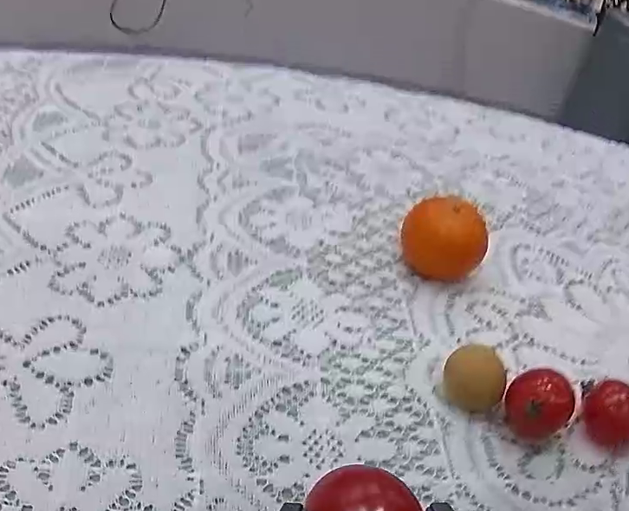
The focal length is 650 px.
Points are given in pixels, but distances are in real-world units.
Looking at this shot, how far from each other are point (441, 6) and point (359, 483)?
1.65m

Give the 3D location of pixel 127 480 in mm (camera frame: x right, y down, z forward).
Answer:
(-65, 74, 204)

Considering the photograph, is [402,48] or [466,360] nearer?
[466,360]

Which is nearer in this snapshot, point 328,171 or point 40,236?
point 40,236

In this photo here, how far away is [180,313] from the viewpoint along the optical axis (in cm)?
27.3

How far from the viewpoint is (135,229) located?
0.32 metres

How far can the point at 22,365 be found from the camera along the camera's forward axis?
234 millimetres

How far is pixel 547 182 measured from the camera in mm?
456

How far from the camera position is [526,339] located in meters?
0.31

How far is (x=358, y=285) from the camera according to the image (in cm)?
31.2

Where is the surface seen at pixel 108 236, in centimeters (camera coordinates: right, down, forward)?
(-10.1, -1.2, 30.8)

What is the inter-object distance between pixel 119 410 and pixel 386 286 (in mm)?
146

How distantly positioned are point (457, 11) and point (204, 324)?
1559mm

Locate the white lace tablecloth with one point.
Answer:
[24,308]

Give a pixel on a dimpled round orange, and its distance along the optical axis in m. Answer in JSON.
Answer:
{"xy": [444, 239], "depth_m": 0.309}

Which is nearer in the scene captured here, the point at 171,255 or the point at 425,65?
the point at 171,255

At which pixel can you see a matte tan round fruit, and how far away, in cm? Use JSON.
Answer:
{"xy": [475, 378], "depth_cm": 25.1}

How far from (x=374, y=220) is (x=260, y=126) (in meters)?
0.12

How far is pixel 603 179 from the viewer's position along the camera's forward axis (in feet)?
1.61

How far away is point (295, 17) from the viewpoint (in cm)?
159.3
